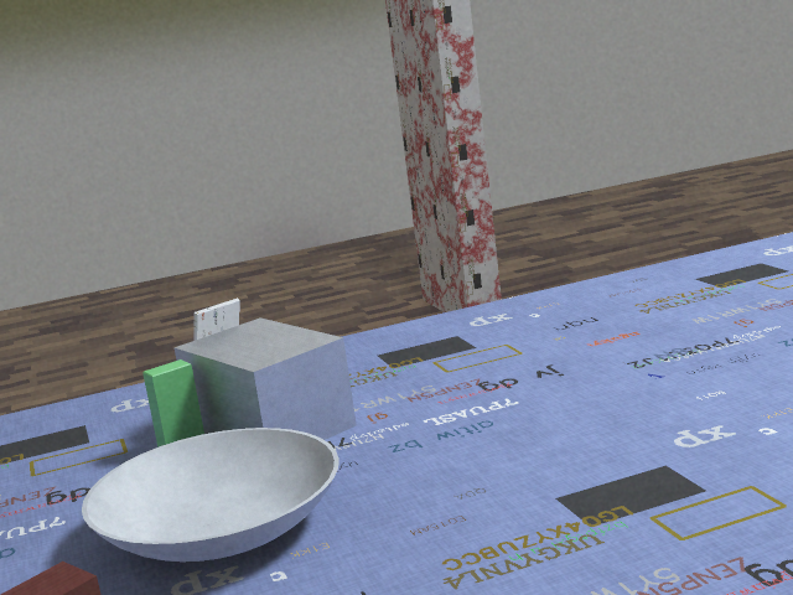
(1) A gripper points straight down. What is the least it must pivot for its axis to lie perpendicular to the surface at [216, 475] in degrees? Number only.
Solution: 35
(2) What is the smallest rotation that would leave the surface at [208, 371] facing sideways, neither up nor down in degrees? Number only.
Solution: 0
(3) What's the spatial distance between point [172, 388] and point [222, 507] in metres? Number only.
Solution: 0.126
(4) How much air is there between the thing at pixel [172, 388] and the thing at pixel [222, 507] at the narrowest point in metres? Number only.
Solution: 0.055
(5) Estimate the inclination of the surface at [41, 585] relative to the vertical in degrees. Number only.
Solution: 90
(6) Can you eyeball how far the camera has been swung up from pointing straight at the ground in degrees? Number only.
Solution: 74
